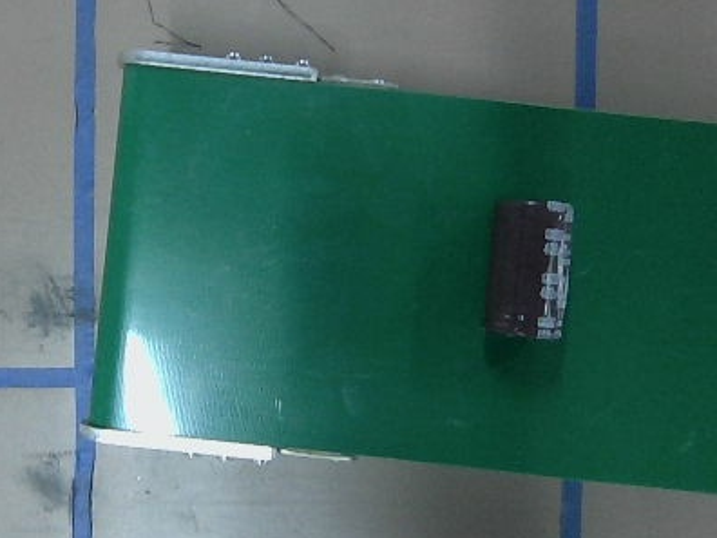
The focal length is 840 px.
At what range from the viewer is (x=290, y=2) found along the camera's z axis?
1.349 feet

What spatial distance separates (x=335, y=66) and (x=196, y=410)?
0.18 meters

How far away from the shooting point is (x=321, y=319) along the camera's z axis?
34.7 cm

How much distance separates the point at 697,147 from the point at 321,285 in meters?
0.17

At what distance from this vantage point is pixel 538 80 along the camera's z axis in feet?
1.37

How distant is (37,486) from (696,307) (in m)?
0.32

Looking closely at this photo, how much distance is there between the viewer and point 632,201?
1.176 feet

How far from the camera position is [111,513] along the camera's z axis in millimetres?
411

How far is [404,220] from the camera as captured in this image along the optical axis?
0.35 metres

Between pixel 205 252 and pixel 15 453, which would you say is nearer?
pixel 205 252

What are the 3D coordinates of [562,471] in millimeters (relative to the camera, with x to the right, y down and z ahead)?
(84, 84, 353)

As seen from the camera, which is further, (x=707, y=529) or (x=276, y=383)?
(x=707, y=529)

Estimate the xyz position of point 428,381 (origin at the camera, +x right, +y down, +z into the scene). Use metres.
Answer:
(0.029, 0.047, 0.350)

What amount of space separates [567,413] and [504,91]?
6.33 inches

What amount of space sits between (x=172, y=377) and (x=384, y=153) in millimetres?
128

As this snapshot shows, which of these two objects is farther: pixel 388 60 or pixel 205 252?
pixel 388 60

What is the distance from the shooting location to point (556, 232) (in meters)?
0.34

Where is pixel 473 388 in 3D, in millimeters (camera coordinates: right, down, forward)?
(47, 50, 351)

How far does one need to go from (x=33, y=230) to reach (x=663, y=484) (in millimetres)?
311

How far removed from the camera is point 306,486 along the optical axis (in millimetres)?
416

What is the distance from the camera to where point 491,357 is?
1.155ft
